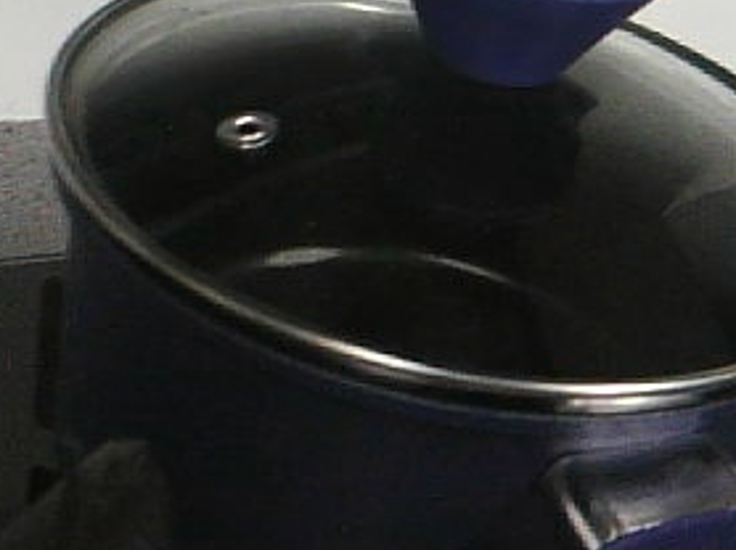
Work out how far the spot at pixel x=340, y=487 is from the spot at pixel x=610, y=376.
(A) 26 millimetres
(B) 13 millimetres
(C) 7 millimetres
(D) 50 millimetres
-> D
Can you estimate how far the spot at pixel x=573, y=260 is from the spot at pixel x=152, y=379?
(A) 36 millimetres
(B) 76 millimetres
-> B
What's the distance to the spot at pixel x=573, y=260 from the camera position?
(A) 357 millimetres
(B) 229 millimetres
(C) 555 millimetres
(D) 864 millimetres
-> B
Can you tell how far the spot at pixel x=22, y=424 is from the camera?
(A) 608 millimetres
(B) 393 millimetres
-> B
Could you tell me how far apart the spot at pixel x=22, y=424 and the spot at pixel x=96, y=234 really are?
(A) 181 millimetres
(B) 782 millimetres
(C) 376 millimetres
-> A
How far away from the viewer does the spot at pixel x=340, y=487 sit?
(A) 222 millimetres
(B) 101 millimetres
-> A
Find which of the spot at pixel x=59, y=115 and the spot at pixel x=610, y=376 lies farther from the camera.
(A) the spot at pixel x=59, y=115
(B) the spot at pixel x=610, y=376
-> A
